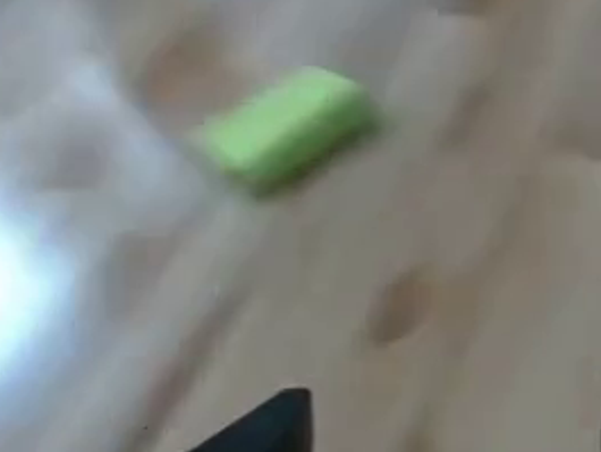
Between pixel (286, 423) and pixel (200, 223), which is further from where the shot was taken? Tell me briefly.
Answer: Pixel (200, 223) is more distant.
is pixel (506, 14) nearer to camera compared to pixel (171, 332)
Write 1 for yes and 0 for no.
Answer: 0
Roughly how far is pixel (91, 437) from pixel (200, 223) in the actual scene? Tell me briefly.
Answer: My estimate is 117 mm.
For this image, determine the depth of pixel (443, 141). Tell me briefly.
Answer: Depth: 364 mm.
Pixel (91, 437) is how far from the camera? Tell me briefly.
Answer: Depth: 298 mm.
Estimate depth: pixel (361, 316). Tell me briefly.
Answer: Its depth is about 301 mm.
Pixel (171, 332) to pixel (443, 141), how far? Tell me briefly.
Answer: 159 mm
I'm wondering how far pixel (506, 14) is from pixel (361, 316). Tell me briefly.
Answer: My estimate is 225 mm.
